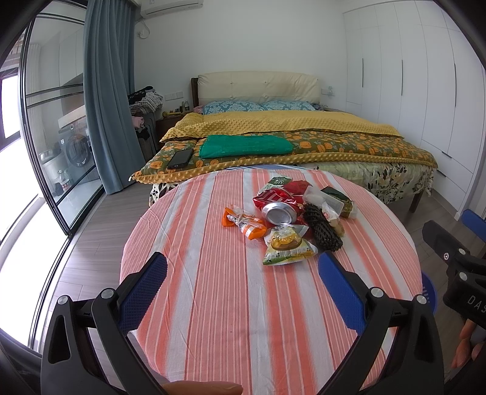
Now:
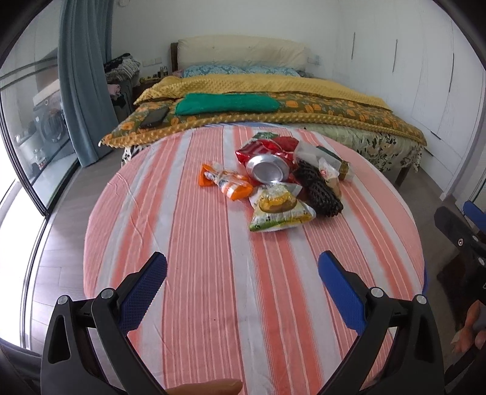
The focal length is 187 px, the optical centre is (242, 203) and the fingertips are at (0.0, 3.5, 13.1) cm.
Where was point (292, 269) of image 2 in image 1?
[296, 295]
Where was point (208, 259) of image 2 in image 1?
[229, 286]
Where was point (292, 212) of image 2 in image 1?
[297, 250]
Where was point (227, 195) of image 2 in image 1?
[245, 235]
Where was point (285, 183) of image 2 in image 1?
[294, 225]
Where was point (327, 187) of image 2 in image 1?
[329, 227]
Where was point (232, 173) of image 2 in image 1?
[250, 216]
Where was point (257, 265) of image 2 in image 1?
[267, 291]
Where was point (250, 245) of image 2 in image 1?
[263, 276]
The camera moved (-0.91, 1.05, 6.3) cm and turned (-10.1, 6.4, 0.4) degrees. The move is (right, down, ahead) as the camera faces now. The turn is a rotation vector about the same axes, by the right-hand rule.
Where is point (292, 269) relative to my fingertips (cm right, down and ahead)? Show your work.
In image 1: (296, 295)
Lens distortion: too large to triangulate
Depth by eye ≈ 21.9 cm
Right of the camera ≈ 6.3 cm
Down from the camera ≈ 8.3 cm
Offset = (right, down, depth) - fingertips = (6.3, 8.3, 21.9) - (0.0, 3.5, 13.1) = (6.3, 4.8, 8.8) cm
Between the fingers? no
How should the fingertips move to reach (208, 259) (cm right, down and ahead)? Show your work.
In image 1: (229, 286)
Lens distortion: small
Without the rotation = (229, 286) rotated by (10.1, -6.4, -0.4) degrees = (210, 250)
Shift in y = 250 - 259 = -9 px, too small to triangulate
Depth by eye ≈ 22.7 cm
Right of the camera ≈ -4.3 cm
Down from the camera ≈ 7.1 cm
Offset = (right, down, depth) - fingertips = (-4.3, 7.1, 22.7) - (0.0, 3.5, 13.1) = (-4.3, 3.6, 9.6) cm
Between the fingers? no
